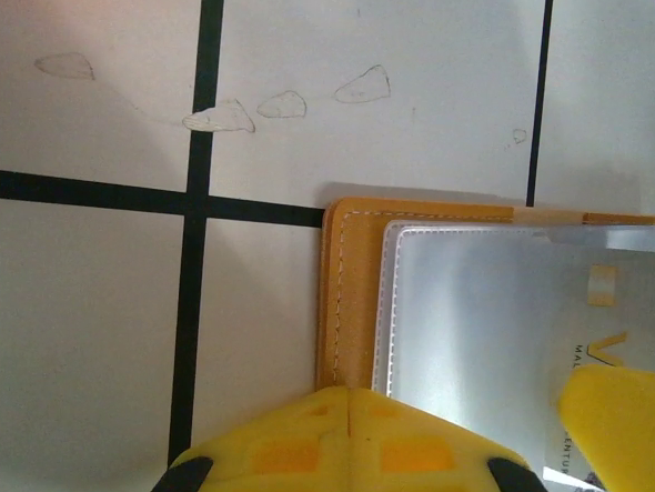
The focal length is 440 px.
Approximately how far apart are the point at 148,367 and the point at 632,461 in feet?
0.316

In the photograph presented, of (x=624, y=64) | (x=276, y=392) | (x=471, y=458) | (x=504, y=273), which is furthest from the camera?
(x=624, y=64)

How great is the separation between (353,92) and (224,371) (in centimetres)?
6.3

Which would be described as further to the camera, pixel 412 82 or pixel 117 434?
pixel 412 82

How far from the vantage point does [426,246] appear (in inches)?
3.90

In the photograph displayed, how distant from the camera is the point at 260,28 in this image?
82 mm

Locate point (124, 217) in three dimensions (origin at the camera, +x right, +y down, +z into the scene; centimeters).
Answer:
(-3.3, -0.5, 7.1)

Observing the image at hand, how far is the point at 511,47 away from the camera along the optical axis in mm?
121

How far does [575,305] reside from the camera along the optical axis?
121mm

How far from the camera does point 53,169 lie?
66mm

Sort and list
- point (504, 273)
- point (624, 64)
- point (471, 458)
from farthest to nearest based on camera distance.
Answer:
1. point (624, 64)
2. point (504, 273)
3. point (471, 458)

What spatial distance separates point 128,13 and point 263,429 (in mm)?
70

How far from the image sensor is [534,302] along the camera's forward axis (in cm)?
11.9

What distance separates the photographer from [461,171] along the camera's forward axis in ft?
0.373

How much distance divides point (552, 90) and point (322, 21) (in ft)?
0.274

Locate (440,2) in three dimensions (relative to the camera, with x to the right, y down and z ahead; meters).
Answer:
(0.027, -0.059, 0.106)

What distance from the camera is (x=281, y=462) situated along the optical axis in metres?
0.072

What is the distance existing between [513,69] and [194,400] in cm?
11.7

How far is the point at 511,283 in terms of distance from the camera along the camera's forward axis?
11.4 cm

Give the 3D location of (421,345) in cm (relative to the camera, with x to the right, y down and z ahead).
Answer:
(2.1, 2.3, 9.9)

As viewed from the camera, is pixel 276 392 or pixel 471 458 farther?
pixel 276 392

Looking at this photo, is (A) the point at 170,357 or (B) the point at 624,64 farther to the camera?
(B) the point at 624,64

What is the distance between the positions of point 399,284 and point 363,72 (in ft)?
0.153
